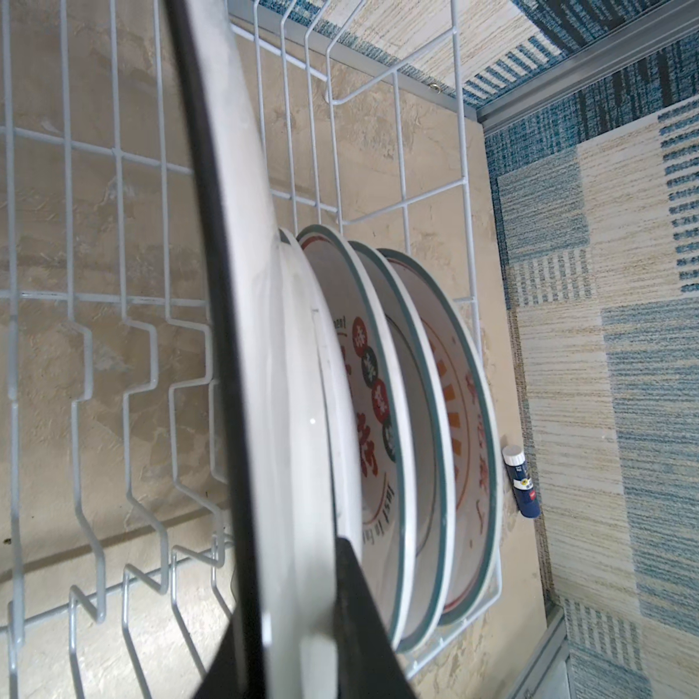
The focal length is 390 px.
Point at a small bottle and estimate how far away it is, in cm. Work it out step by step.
Pixel: (514, 455)
Endpoints: (510, 445), (531, 517)
Apparent span = sqrt((531 - 510)^2 + (517 - 445)^2) = 75 px
Physical span ≈ 10.2 cm
Depth = focal length * physical span / apparent span = 390 * 10.2 / 75 = 53.0 cm
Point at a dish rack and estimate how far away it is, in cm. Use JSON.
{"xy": [71, 147], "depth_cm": 23.2}
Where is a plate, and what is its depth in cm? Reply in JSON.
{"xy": [437, 438], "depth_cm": 12.6}
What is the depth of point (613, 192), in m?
0.514
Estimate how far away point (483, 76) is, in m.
0.525
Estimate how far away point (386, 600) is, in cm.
11.7
